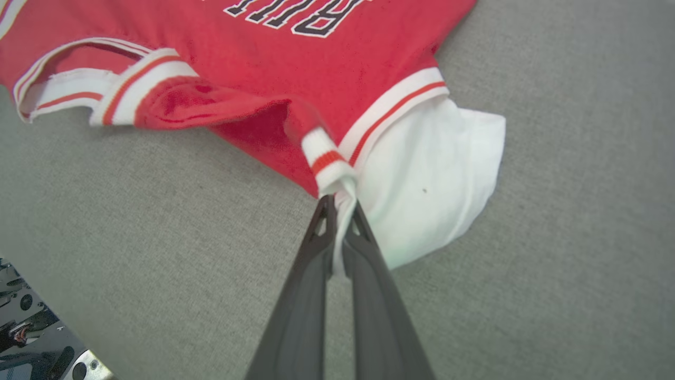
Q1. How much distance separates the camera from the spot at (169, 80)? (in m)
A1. 0.167 meters, roughly.

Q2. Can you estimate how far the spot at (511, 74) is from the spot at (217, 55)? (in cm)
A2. 21.3 centimeters or so.

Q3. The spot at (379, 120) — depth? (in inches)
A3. Depth: 5.8 inches.

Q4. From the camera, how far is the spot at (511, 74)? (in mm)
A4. Maybe 179 millimeters.

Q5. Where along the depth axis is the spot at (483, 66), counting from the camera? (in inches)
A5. That's 7.2 inches.

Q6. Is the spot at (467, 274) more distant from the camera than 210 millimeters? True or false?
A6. false

